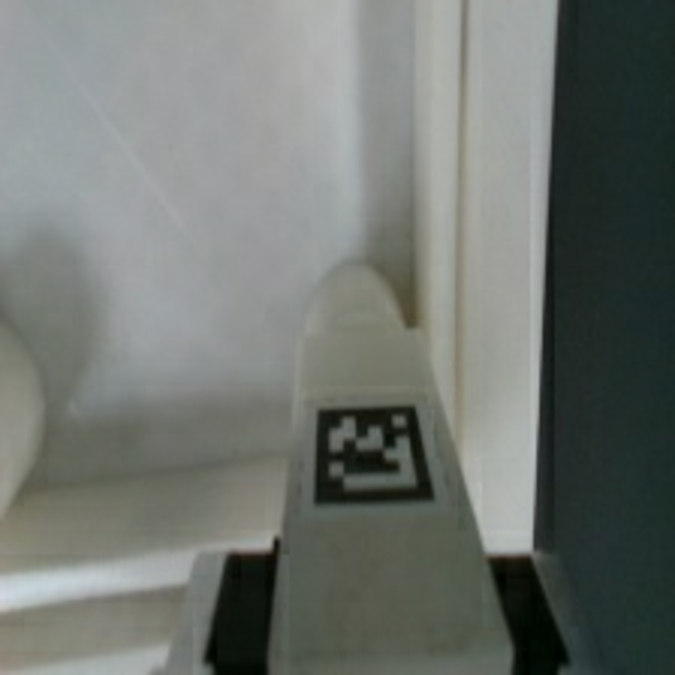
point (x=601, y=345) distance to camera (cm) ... 16.1
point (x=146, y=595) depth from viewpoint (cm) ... 15.0
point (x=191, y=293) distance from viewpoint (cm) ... 14.7
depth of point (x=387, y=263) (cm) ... 14.8
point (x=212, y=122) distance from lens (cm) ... 13.7
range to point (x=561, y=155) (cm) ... 14.7
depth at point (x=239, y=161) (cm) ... 14.0
